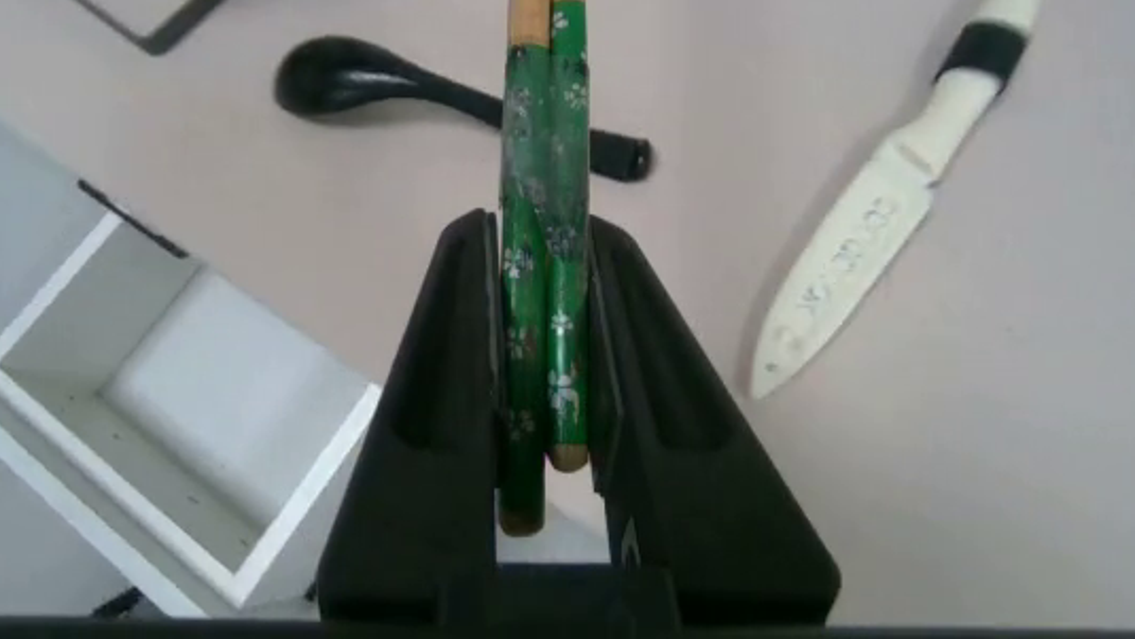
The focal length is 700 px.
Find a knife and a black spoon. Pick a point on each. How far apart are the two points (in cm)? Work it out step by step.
Knife: pixel (875, 217), depth ≈ 27.6 cm
Black spoon: pixel (342, 75), depth ≈ 29.8 cm
Difference across the image ≈ 22.6 cm
Depth difference = 29.8 - 27.6 = 2.2 cm
Total distance = sqrt(difference across the image^2 + depth difference^2) = sqrt(22.6^2 + 2.2^2) = 22.7 cm
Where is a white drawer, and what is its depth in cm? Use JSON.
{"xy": [168, 412], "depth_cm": 70.4}
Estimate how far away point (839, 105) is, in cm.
31.2
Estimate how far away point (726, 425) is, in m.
0.085
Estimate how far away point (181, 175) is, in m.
0.315
